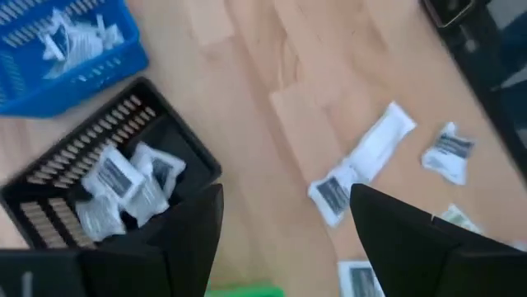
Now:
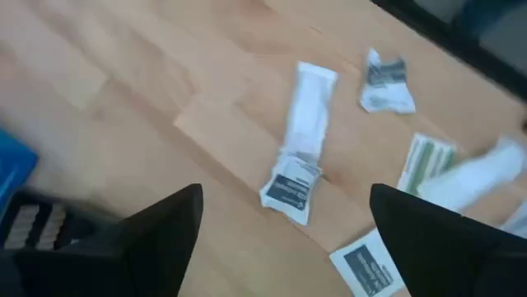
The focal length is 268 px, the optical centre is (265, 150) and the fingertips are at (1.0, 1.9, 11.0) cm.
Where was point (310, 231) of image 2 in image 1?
[333, 235]
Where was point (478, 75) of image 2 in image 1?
[523, 188]
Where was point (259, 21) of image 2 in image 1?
[372, 50]
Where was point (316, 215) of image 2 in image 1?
[345, 225]
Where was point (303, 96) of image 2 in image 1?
[380, 128]
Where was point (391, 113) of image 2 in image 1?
[440, 176]
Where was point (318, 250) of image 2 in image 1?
[331, 253]
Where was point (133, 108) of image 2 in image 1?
[242, 67]
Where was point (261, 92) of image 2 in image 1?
[349, 108]
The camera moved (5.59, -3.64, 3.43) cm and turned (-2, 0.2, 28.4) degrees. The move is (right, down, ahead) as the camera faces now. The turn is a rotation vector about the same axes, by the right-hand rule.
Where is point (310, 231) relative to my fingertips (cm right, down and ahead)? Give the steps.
In image 1: (333, 235)
Lens distortion: small
With the camera's turn undone = (333, 235) rotated by (2, -0.2, -28.4) degrees = (361, 183)
Shift in x = 361 - 310 = 51 px
Pixels from centre = 361 - 265 = 96 px
Depth = (focal length * move right - pixels from centre * move ahead) / shift = (268 * 5.59 - 96 * 3.43) / 51 = (1498.12 - 329.28) / 51 = 1168.84 / 51 = 22.9 cm
Right of the camera = (x - centre x) * depth / focal length = (310 - 265) * 22.9 / 268 = 3.8 cm
Down from the camera = (y - centre y) * depth / focal length = (231 - 150) * 22.9 / 268 = 6.9 cm
Offset = (right, down, depth) - fingertips = (3.8, 6.9, 22.9) - (1.0, 1.9, 11.0) = (2.8, 5.0, 11.9) cm
Between the fingers? no
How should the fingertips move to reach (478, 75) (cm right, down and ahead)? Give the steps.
In image 1: (523, 188)
Lens distortion: small
With the camera's turn undone = (523, 188) rotated by (2, -0.2, -28.4) degrees = (507, 52)
Shift in x = 507 - 478 = 29 px
Pixels from centre = 507 - 265 = 242 px
Depth = (focal length * move right - pixels from centre * move ahead) / shift = (268 * 5.59 - 242 * 3.43) / 29 = (1498.12 - 830.06) / 29 = 668.06 / 29 = 23.0 cm
Right of the camera ≈ 18.6 cm
Down from the camera ≈ -6.6 cm
Offset = (right, down, depth) - fingertips = (18.6, -6.6, 23.0) - (1.0, 1.9, 11.0) = (17.6, -8.5, 12.0) cm
Between the fingers? no
